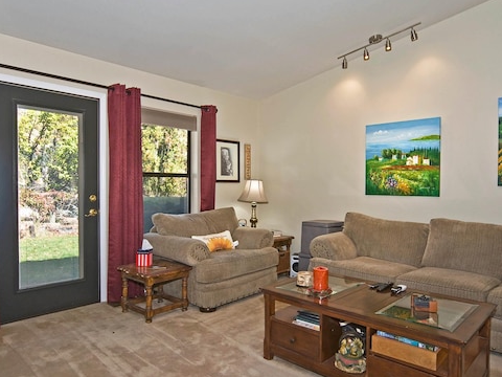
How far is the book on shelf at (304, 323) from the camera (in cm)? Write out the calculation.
Edge pixels: (292, 322), (319, 322)
Actual size ≈ 17.7 cm
Apparent size = 319 - 292 = 27 px
Focal length ≈ 380 px
Depth = focal length * actual size / apparent size = 380 * 17.7 / 27 = 249.1 cm
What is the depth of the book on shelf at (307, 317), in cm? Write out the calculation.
Edge pixels: (296, 314), (319, 319)
Actual size ≈ 15.2 cm
Apparent size = sqrt((319 - 296)^2 + (319 - 314)^2) = 24 px
Depth = focal length * actual size / apparent size = 380 * 15.2 / 24 = 240.7 cm
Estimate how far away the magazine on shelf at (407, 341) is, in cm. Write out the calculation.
Edge pixels: (375, 332), (438, 349)
Actual size ≈ 33.8 cm
Apparent size = sqrt((438 - 375)^2 + (349 - 332)^2) = 65 px
Depth = focal length * actual size / apparent size = 380 * 33.8 / 65 = 197.6 cm
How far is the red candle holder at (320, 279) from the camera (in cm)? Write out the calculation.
Edge pixels: (319, 266), (320, 292)
Actual size ≈ 17.6 cm
Apparent size = sqrt((320 - 319)^2 + (292 - 266)^2) = 26 px
Depth = focal length * actual size / apparent size = 380 * 17.6 / 26 = 257.2 cm
